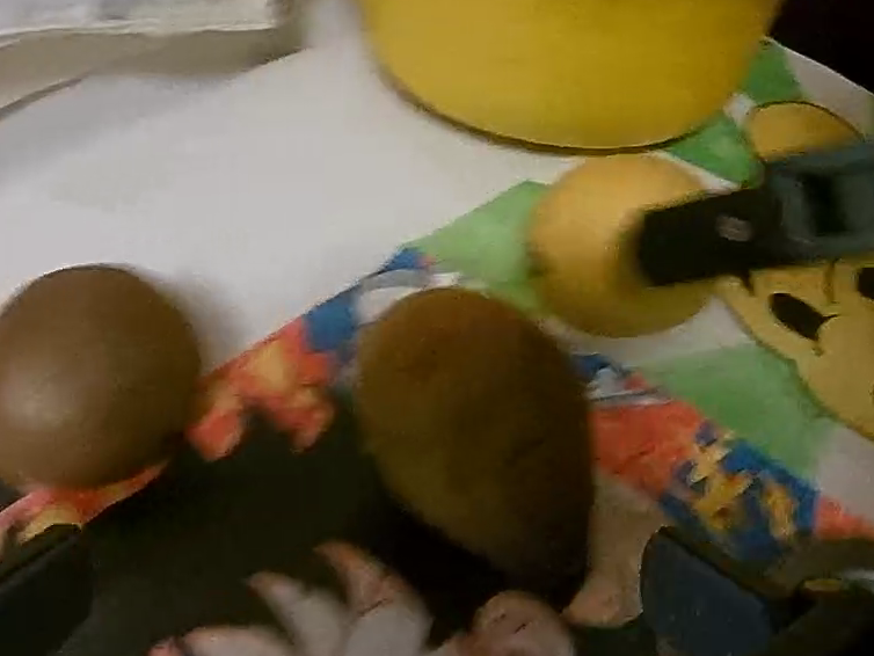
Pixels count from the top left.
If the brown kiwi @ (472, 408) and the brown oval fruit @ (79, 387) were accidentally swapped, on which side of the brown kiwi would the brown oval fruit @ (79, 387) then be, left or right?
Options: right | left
right
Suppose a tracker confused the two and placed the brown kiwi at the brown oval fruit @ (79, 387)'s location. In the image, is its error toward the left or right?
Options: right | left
left
